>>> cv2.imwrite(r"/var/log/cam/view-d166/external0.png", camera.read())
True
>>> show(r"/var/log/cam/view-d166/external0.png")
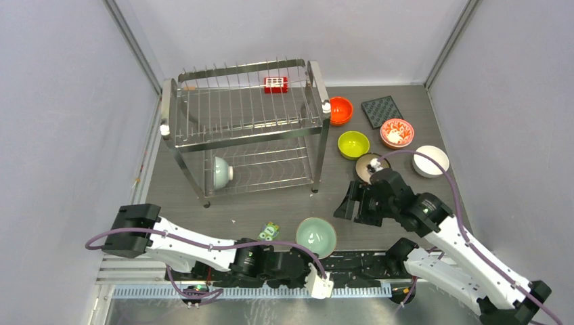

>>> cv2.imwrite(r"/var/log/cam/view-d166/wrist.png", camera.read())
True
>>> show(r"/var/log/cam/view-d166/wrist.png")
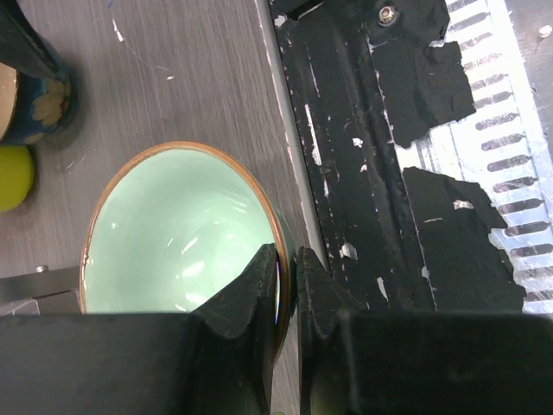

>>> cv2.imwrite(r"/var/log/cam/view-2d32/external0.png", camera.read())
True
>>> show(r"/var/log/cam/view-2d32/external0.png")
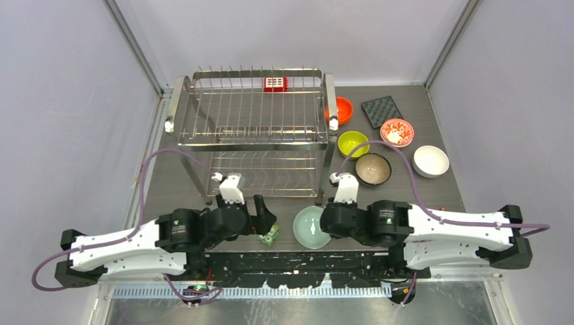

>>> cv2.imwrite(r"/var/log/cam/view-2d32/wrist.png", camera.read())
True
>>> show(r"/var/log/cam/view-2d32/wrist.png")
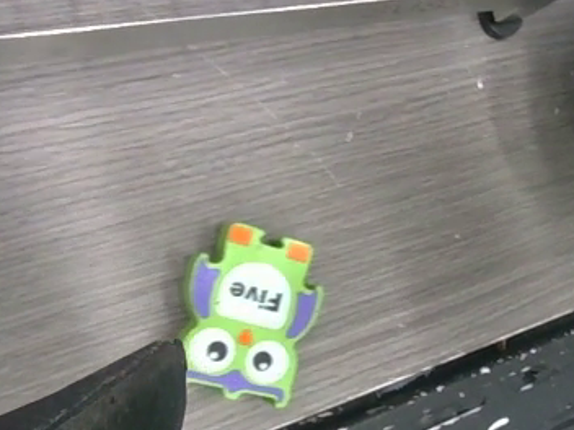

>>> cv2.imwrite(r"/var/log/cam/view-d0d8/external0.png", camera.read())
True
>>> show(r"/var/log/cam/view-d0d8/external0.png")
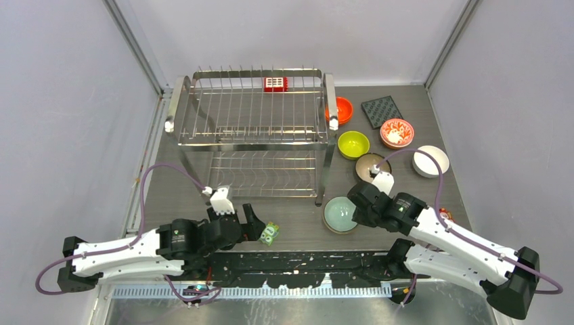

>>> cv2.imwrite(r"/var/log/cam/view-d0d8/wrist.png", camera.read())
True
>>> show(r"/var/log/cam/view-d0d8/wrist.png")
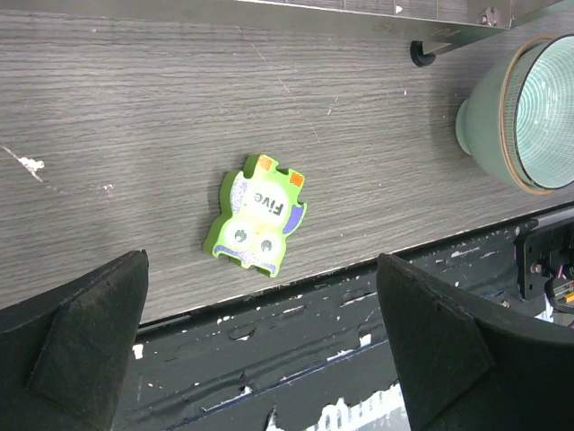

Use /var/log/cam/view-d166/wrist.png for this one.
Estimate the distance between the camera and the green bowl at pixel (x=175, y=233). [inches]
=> The green bowl at pixel (x=175, y=233) lies at roughly 7.6 inches from the camera.
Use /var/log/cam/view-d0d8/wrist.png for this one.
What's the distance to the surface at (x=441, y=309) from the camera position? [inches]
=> The camera's distance to the surface at (x=441, y=309) comes out to 3.8 inches.
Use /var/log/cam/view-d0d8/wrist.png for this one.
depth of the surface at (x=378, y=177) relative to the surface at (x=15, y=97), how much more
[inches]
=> The surface at (x=378, y=177) sits deeper in the scene than the surface at (x=15, y=97), by 4.9 inches.
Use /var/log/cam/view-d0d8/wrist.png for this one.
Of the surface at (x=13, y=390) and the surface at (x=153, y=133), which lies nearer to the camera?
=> Between the surface at (x=13, y=390) and the surface at (x=153, y=133), the one closer to the camera is the surface at (x=13, y=390).
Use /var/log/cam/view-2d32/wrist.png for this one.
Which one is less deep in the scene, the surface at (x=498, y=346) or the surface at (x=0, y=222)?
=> The surface at (x=498, y=346) and the surface at (x=0, y=222) differ in depth, and the closer of them is the surface at (x=0, y=222).
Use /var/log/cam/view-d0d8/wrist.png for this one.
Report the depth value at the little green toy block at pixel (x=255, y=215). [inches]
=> The camera sees the little green toy block at pixel (x=255, y=215) at a depth of 9.3 inches.
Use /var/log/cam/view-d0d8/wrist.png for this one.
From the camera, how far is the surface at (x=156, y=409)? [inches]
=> The depth of the surface at (x=156, y=409) is 9.2 inches.
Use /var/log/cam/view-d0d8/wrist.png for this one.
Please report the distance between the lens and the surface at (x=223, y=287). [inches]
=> The surface at (x=223, y=287) appears at a camera distance of 9.9 inches.
